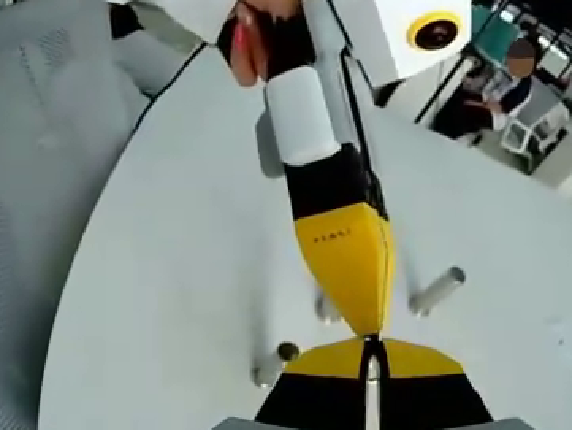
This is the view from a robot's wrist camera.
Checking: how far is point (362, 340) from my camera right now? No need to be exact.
around 11 centimetres

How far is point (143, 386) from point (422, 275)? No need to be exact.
around 30 centimetres

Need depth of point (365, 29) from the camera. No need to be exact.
around 13 centimetres

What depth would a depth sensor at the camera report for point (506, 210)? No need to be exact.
around 54 centimetres

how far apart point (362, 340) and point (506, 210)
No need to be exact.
around 58 centimetres

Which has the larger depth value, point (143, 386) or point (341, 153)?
point (143, 386)

